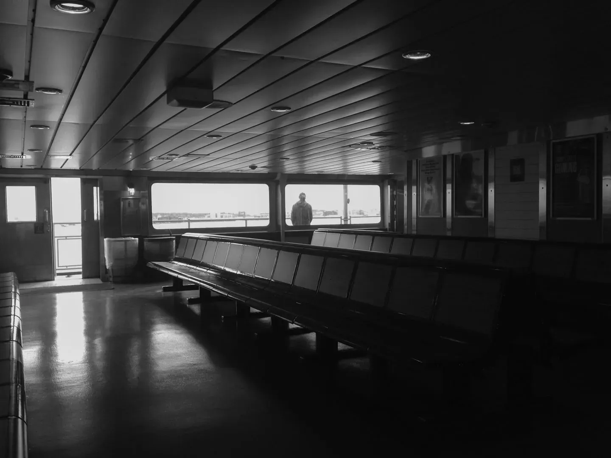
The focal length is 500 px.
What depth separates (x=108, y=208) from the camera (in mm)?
12312

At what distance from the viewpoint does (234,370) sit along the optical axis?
4574 millimetres

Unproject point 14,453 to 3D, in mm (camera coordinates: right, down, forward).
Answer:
(-1125, 868, 1949)

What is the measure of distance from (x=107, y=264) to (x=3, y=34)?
9.25m

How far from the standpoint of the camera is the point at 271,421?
342cm

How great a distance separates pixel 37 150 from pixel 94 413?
6439 millimetres

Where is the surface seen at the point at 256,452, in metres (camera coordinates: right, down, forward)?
(-0.29, 1.31, 2.96)

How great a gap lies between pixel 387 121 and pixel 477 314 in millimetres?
3711

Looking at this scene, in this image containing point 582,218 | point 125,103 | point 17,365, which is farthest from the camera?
point 582,218

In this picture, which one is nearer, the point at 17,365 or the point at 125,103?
the point at 17,365

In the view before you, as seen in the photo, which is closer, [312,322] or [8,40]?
[8,40]

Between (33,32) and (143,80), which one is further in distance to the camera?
(143,80)

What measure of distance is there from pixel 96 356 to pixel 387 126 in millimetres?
4622

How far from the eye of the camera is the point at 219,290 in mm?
6469

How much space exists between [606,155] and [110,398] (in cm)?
657

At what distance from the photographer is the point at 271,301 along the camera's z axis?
5.34 m

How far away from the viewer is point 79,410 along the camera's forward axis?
3.72 m

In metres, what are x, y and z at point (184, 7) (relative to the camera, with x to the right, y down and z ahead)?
(-0.69, -1.26, 2.86)

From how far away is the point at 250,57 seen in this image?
3814mm

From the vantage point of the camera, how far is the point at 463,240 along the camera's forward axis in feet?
22.9

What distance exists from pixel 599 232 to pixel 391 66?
4.45 meters

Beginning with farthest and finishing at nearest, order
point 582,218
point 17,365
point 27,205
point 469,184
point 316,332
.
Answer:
point 27,205 → point 469,184 → point 582,218 → point 316,332 → point 17,365

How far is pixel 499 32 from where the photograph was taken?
3295 mm
